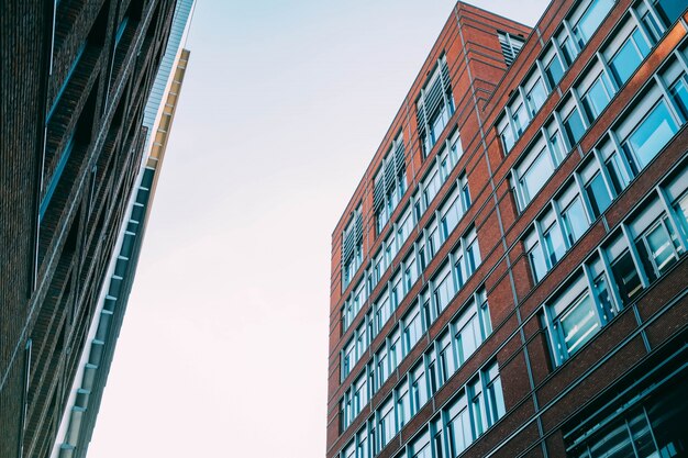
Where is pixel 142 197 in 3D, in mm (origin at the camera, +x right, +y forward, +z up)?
(-15736, 51156, 2487)

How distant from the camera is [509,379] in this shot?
64.7ft

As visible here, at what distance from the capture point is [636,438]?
14.3 metres

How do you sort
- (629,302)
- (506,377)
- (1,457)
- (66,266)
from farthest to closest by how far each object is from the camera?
1. (506,377)
2. (629,302)
3. (66,266)
4. (1,457)

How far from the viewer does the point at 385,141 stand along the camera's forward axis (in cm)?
4038

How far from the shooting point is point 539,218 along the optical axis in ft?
68.1

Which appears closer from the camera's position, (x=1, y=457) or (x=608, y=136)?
(x=1, y=457)

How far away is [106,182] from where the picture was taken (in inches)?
639

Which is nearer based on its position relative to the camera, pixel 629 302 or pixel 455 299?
pixel 629 302

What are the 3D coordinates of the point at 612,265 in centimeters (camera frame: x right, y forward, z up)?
(688, 1678, -93)

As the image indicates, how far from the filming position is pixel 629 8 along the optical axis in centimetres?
1875

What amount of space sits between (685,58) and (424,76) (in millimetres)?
20538

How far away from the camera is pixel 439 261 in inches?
1101

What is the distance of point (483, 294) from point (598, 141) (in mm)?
7231

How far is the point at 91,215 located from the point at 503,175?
14.5m

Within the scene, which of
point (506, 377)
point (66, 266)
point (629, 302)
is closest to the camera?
point (66, 266)

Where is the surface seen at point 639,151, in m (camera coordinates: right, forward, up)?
(7.65, 17.00, 2.02)

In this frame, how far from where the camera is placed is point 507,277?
21.6 metres

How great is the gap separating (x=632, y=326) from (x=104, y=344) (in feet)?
115

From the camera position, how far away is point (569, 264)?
18.5 meters

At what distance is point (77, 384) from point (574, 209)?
3208 centimetres

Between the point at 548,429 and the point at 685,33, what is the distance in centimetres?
1057

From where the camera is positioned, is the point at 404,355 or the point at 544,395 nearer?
the point at 544,395
